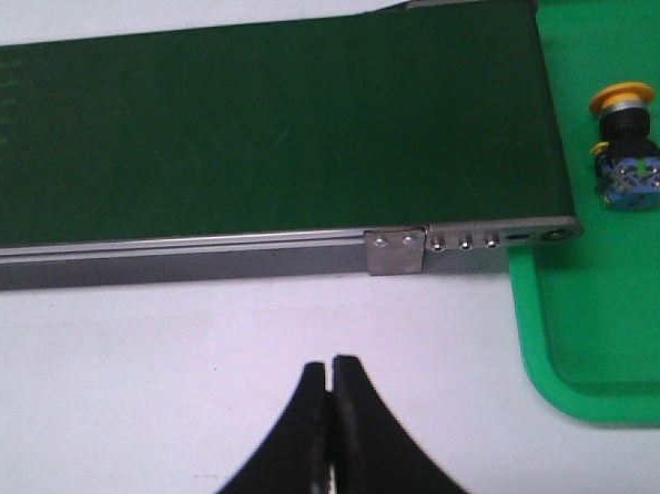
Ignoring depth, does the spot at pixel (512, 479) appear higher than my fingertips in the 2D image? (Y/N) N.
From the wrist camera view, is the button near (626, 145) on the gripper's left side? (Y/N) N
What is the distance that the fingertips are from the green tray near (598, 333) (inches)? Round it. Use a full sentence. The distance from the fingertips to the green tray near (598, 333) is 10 in.
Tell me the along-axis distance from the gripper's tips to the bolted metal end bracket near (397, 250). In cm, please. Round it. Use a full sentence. The bolted metal end bracket near (397, 250) lies ahead of the gripper tips, along the gripper axis, by 19 cm.
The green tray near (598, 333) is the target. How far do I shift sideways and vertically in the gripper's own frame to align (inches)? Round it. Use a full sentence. To line the gripper up with the green tray near (598, 333) in its own frame, it should move 6 in right and 3 in down.
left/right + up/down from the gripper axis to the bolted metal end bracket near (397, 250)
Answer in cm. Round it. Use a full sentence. In the gripper's own frame, pointing the fingers straight at the bolted metal end bracket near (397, 250) calls for a shift of 3 cm right and 4 cm down.
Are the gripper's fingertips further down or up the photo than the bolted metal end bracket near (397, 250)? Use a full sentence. The gripper's fingertips are further down in the photo.
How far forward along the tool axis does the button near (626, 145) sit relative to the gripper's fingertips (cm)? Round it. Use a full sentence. In the pointing direction, the distance still to close between the jaws and the button near (626, 145) is 24 cm.
